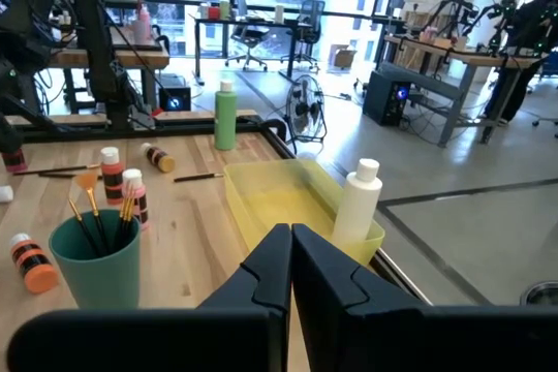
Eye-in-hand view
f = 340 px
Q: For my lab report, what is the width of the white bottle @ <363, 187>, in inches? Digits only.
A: 1.8
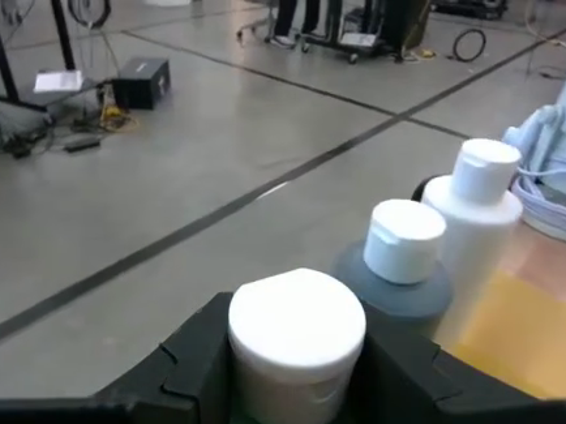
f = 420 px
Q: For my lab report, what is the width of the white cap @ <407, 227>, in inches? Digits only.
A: 1.0
